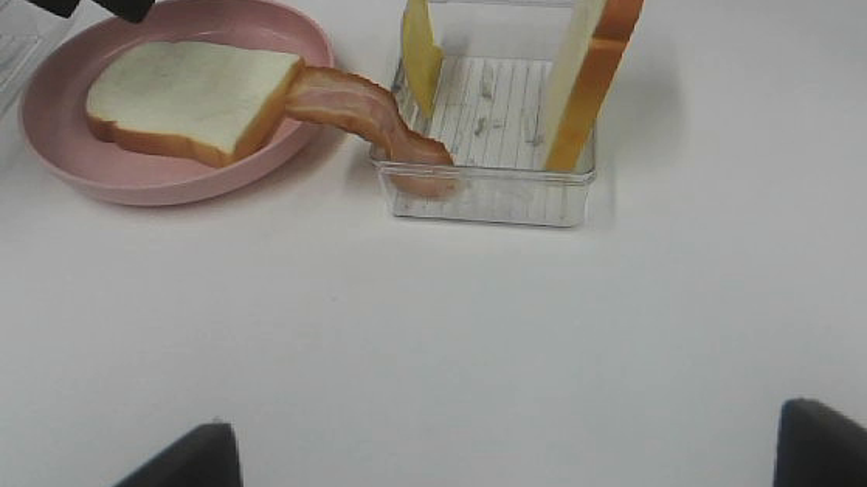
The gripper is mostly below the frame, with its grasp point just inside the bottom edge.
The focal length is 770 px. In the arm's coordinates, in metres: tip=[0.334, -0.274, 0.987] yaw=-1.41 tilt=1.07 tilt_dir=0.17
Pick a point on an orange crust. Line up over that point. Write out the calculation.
Orange crust: at (622, 11)
Going straight down, the gripper lands: below the image
Gap right in the image ≈ 0.070 m
Gap up in the image ≈ 0.307 m
Image right, in the arm's axes = (cos(yaw), sin(yaw)) = (cos(-1.41), sin(-1.41)) = (0.160, -0.987)
Image up, in the arm's axes = (-sin(yaw), cos(yaw)) = (0.987, 0.160)
Move = gap right × image right + gap up × image up = 0.070 × (0.160, -0.987) + 0.307 × (0.987, 0.160) = (0.314, -0.020) m
New position = tip + move = (0.334, -0.274) + (0.314, -0.020) = (0.648, -0.294) m
Distance to move = √(0.314² + (-0.020)²) = 0.315 m
Lined up before moving (within 0.02 m)? 0.315 ≥ 0.02, so no
